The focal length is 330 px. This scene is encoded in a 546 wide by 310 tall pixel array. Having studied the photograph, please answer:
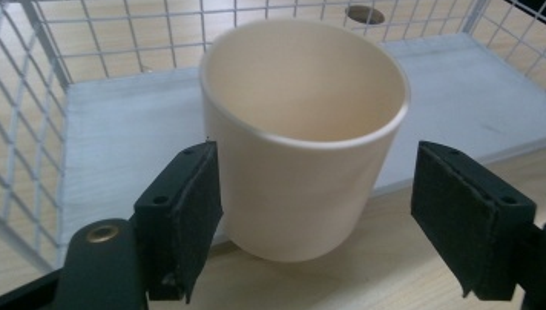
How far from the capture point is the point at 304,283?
18.2 centimetres

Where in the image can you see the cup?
(304, 114)

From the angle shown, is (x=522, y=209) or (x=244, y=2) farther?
(x=244, y=2)

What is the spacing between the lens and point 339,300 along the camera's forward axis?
17.8 cm

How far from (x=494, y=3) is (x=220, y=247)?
51.5 centimetres

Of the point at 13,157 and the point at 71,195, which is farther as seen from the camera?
the point at 71,195

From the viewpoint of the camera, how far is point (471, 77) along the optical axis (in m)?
0.301

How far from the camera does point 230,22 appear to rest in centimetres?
34.7

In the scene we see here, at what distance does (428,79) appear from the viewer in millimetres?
293

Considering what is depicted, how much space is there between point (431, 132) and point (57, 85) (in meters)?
0.294

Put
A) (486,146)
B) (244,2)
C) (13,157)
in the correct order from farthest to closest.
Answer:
(244,2) > (486,146) > (13,157)

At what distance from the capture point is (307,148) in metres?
0.090

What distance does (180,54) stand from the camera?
0.299 metres

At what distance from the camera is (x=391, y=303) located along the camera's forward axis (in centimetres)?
17.9

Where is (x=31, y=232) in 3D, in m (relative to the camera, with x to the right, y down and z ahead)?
(-0.133, 0.042, 0.188)

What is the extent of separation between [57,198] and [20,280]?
4.2 cm

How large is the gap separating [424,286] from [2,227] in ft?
0.652

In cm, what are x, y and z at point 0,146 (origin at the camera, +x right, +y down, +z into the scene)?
(-17.9, -0.6, 22.4)
